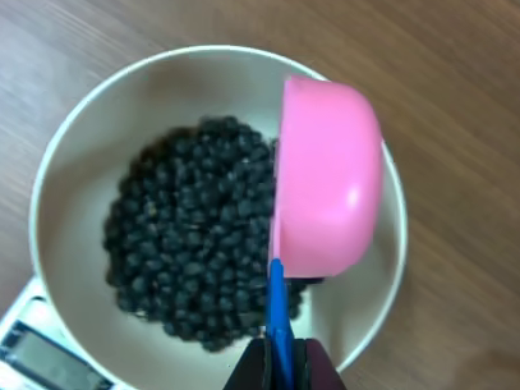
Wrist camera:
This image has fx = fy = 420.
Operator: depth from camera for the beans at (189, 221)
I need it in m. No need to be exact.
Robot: 0.22 m from the camera.
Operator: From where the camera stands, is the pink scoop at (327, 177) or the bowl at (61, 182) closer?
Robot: The closer one is the pink scoop.
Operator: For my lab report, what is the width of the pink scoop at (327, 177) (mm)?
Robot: 33 mm wide.
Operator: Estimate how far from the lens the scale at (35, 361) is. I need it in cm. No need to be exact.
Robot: The camera is 23 cm from the scale at (35, 361).
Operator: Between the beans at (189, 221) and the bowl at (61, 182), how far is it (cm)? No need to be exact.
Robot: Estimated: 7 cm.
